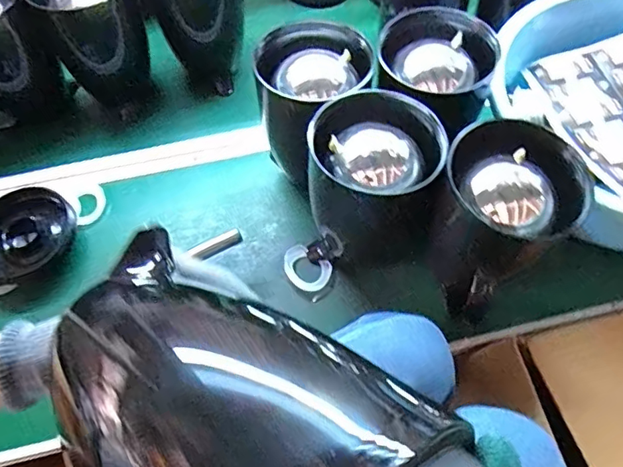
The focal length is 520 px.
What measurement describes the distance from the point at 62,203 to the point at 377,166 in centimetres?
40.2

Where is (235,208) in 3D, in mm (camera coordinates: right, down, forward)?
(-99, -33, 681)

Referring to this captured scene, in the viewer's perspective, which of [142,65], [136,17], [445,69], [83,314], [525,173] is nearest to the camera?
[83,314]

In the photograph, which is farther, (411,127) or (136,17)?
(136,17)

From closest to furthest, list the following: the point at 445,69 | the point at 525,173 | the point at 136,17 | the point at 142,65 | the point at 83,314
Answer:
the point at 83,314 → the point at 525,173 → the point at 445,69 → the point at 136,17 → the point at 142,65

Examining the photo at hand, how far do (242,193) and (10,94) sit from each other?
1.204 ft

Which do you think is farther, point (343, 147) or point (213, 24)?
point (213, 24)

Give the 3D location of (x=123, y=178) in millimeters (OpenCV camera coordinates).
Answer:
(-258, -75, 710)

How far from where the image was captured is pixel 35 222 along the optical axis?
24.95 inches

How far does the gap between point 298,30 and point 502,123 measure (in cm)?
26.2

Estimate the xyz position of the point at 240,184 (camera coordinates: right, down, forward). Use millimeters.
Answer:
(-96, -67, 702)

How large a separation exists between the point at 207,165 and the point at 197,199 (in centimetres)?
5.5

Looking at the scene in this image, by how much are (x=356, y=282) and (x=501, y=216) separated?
0.659ft

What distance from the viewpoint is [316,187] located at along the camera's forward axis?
21.66 inches

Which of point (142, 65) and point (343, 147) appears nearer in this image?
point (343, 147)

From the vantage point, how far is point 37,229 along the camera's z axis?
2.085ft

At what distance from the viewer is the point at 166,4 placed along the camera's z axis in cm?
69.2

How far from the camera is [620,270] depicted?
639 millimetres

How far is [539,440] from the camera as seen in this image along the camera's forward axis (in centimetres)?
41.0

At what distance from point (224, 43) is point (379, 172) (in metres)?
0.406

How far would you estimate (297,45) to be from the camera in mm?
602

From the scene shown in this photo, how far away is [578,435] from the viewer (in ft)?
1.688

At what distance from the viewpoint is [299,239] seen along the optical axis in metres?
0.652
